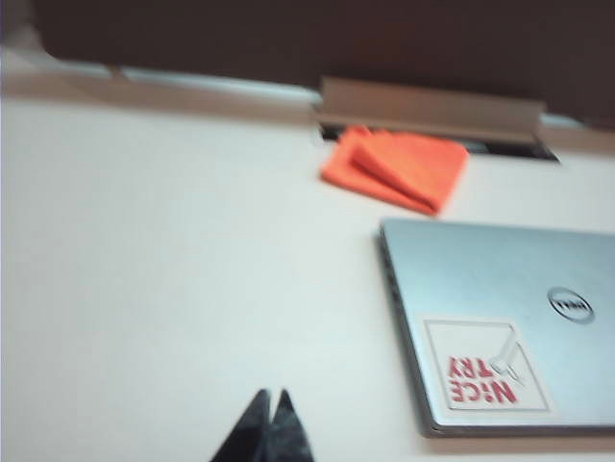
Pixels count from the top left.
| the laptop offset from gripper (L/R) | 0.175 m to the right |
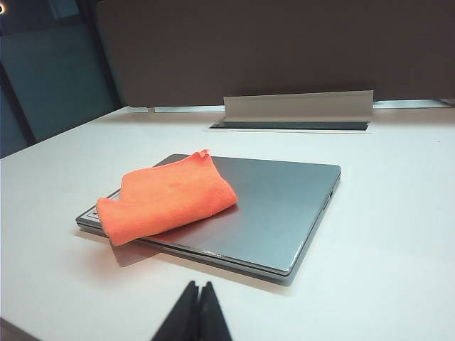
| the laptop offset from gripper (L/R) | 0.036 m to the right |
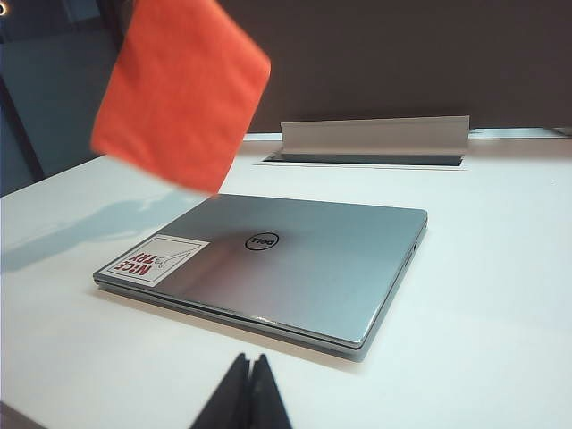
| the orange rag offset from gripper (L/R) | 0.106 m to the left |
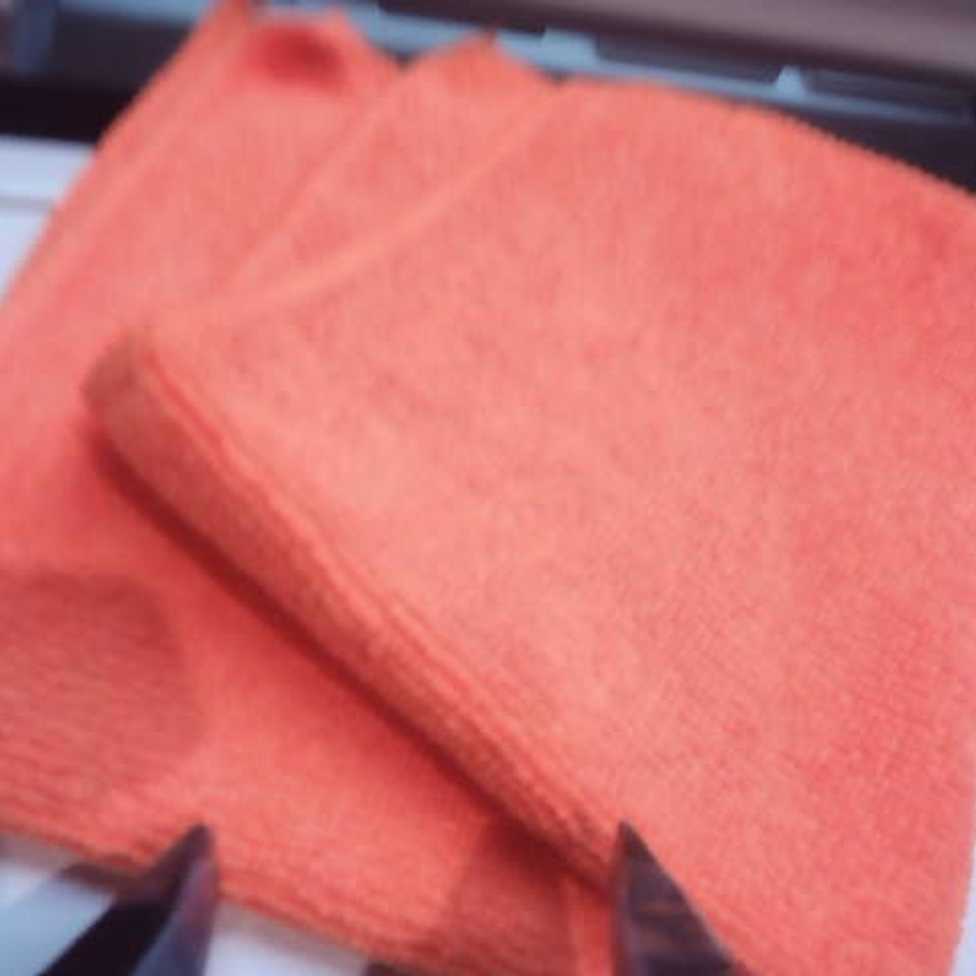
| the orange rag near (623,458) offset from gripper (L/R) | 0.028 m to the right |
